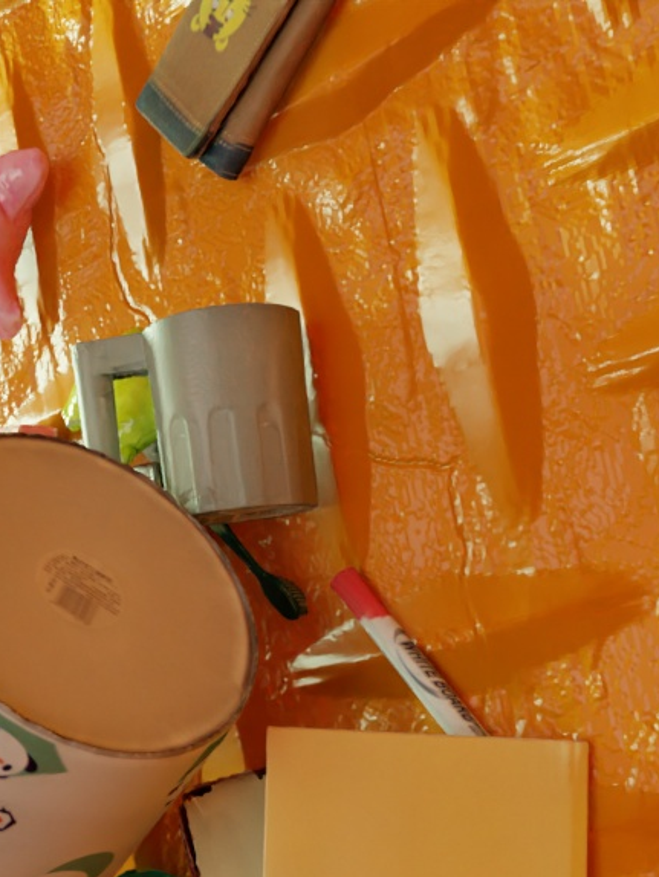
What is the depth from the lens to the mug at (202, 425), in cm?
73.6
